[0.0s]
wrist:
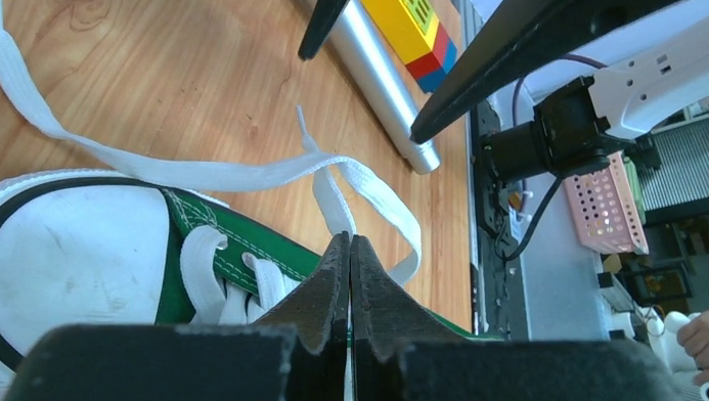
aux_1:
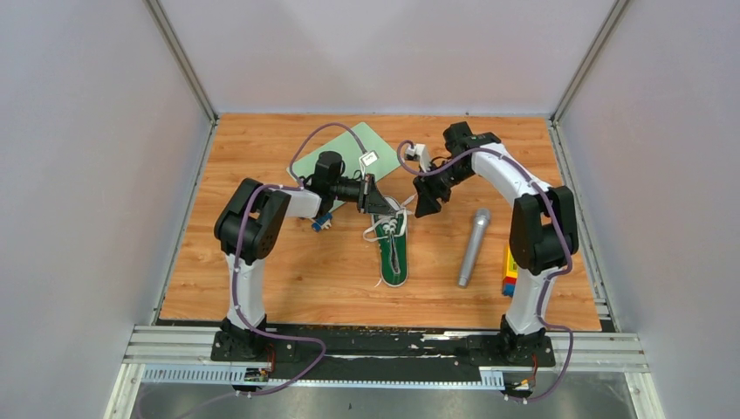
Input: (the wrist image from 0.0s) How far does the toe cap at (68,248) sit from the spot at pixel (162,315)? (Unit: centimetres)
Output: ~3.4 centimeters
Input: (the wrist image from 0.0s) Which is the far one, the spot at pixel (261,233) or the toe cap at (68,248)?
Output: the spot at pixel (261,233)
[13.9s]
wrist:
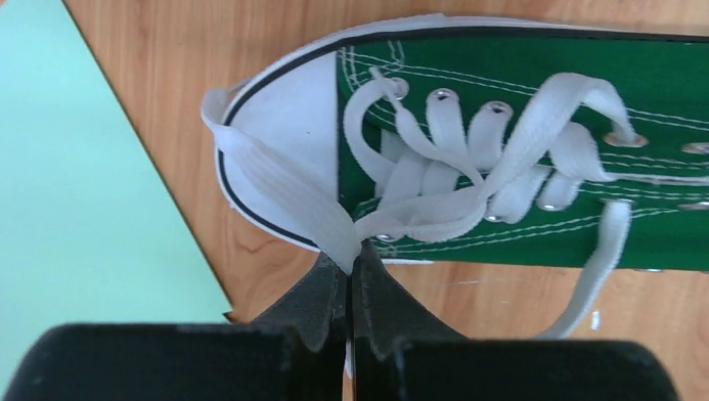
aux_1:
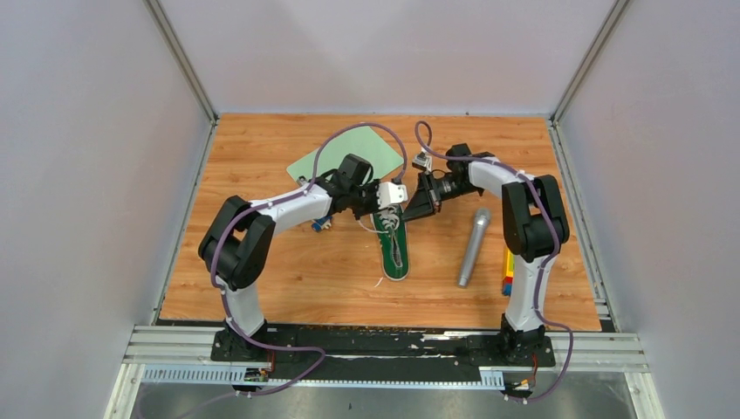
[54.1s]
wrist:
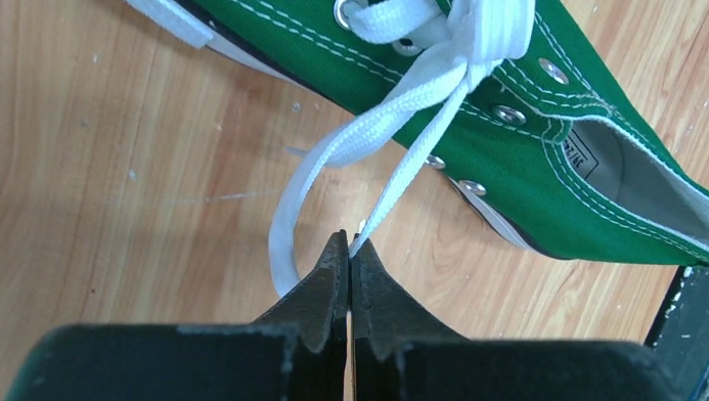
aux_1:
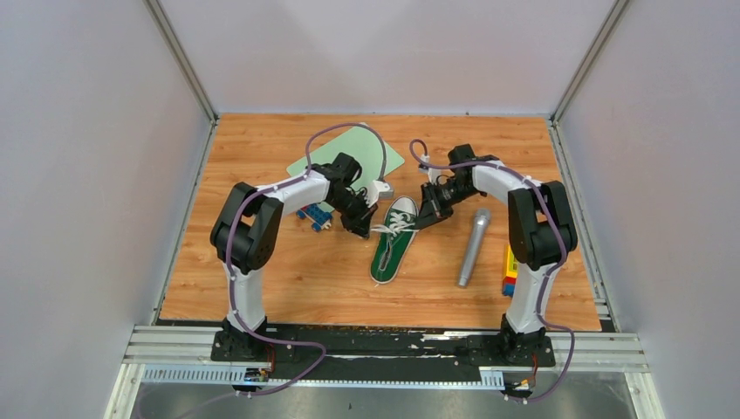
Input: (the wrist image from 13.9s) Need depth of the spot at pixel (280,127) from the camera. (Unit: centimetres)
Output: ~15.7 centimeters
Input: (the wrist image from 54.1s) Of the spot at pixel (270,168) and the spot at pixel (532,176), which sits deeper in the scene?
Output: the spot at pixel (270,168)
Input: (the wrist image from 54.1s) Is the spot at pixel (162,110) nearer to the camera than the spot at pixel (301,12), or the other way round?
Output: the spot at pixel (301,12)
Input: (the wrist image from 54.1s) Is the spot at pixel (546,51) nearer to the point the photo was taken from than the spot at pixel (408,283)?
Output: yes
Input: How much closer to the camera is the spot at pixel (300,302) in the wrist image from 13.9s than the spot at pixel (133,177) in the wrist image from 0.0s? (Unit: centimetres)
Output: 7.0 centimeters
